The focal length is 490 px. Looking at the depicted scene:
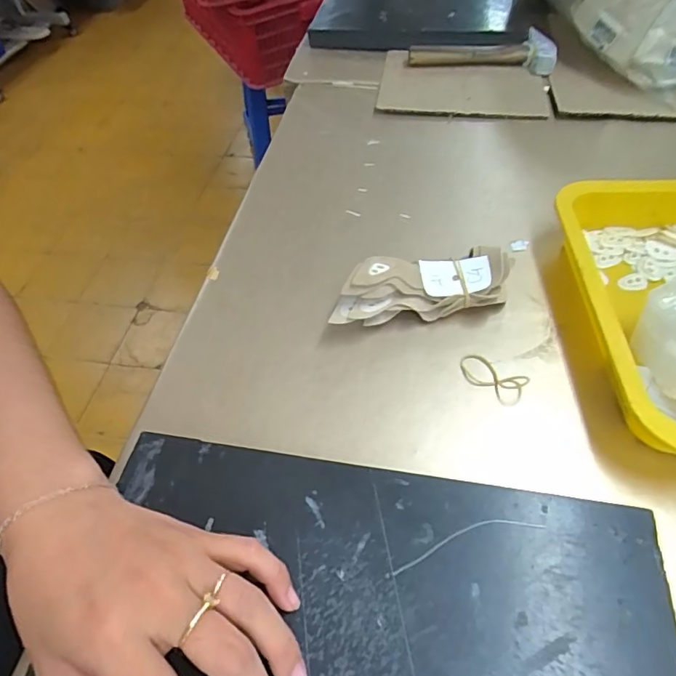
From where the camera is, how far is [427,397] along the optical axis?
13.75 inches

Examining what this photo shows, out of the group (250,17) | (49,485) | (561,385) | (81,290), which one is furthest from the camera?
(81,290)

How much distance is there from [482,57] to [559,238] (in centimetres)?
34.5

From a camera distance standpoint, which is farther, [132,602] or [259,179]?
[259,179]

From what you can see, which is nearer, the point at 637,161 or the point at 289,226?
the point at 289,226

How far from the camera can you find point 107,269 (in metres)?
1.531

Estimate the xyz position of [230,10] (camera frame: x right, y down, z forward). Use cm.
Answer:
(-24.9, -76.1, 114.1)

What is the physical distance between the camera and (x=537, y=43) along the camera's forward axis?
62.5 cm

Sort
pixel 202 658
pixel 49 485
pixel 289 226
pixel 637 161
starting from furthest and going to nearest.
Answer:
1. pixel 637 161
2. pixel 289 226
3. pixel 49 485
4. pixel 202 658

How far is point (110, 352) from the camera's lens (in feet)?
4.274

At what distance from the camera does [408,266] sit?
38.5 centimetres

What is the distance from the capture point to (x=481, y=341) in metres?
0.375

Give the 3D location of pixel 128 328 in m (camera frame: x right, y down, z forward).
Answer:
(-0.583, -0.025, 1.366)

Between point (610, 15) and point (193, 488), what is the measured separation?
2.302 ft

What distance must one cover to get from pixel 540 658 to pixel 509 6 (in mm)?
827

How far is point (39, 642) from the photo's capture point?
0.680 ft

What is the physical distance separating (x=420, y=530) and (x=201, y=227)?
4.824ft

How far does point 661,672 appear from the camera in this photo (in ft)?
0.731

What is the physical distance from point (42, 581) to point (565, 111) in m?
0.642

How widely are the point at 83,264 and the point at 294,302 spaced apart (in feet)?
4.682

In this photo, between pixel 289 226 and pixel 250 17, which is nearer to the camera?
pixel 289 226

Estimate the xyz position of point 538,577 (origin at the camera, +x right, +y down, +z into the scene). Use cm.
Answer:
(10.2, 12.2, 25.0)

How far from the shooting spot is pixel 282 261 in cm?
44.5
